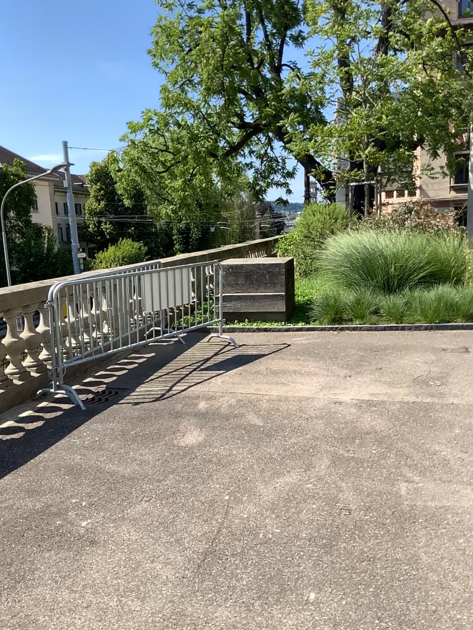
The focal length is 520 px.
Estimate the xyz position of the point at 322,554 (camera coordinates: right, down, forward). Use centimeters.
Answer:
(40, 114, 242)

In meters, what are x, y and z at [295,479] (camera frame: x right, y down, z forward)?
(0.36, 1.03, 3.14)

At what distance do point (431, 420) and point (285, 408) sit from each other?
114 centimetres

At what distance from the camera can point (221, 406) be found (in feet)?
14.9

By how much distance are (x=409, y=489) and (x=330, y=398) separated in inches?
61.8

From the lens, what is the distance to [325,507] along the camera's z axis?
2818mm

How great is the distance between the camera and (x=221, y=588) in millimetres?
2232

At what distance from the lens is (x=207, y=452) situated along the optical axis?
362cm

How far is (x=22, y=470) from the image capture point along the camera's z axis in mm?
3535

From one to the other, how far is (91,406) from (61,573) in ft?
7.97

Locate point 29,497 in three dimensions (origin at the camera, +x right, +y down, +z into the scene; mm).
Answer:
(-1243, 1143, 3162)

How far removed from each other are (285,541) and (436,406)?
2.06m

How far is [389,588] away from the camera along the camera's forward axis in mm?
2164

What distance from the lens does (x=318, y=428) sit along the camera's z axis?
387cm

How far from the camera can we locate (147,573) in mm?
2361

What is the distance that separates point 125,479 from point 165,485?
0.93ft

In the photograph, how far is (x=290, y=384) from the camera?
16.4 feet
